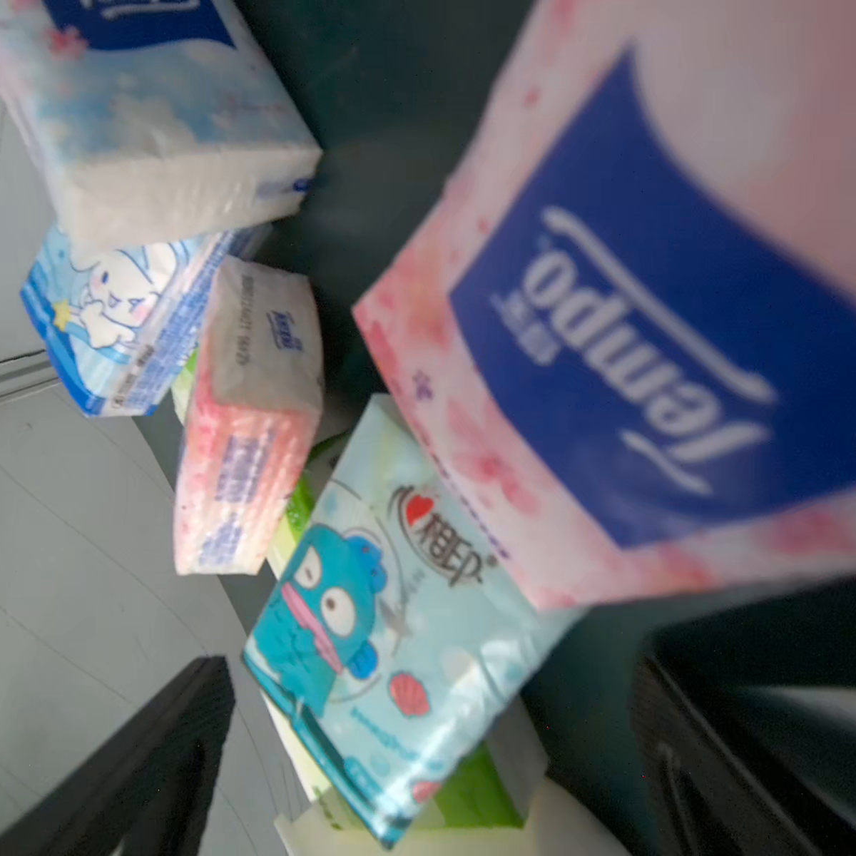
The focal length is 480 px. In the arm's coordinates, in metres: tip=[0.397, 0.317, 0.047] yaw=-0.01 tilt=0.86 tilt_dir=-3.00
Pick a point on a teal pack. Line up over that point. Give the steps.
Teal pack: at (386, 631)
Going straight down, the gripper lands at: (441, 697)
Error right in the image ≈ -0.009 m
Error up in the image ≈ 0.015 m
Image right, in the arm's axes = (cos(yaw), sin(yaw)) = (cos(-0.01), sin(-0.01)) = (1.000, -0.010)
Image up, in the arm's axes = (-sin(yaw), cos(yaw)) = (0.010, 1.000)
Move = error right × image right + error up × image up = -0.009 × (1.000, -0.010) + 0.015 × (0.010, 1.000) = (-0.009, 0.015) m
New position = tip + move = (0.397, 0.317) + (-0.009, 0.015) = (0.388, 0.332) m
Length of the move = √((-0.009)² + 0.015²) = 0.017 m
Lined up before moving (within 0.02 m)? 0.017 < 0.02, so yes
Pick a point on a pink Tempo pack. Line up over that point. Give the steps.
Pink Tempo pack: at (684, 335)
Going straight down, the gripper lands at: (441, 697)
Error right in the image ≈ 0.022 m
Error up in the image ≈ 0.078 m
Image right, in the arm's axes = (cos(yaw), sin(yaw)) = (cos(-0.01), sin(-0.01)) = (1.000, -0.010)
Image up, in the arm's axes = (-sin(yaw), cos(yaw)) = (0.010, 1.000)
Move = error right × image right + error up × image up = 0.022 × (1.000, -0.010) + 0.078 × (0.010, 1.000) = (0.023, 0.078) m
New position = tip + move = (0.397, 0.317) + (0.023, 0.078) = (0.420, 0.395) m
Length of the move = √(0.023² + 0.078²) = 0.081 m
Lined up before moving (within 0.02 m)? 0.081 ≥ 0.02, so no
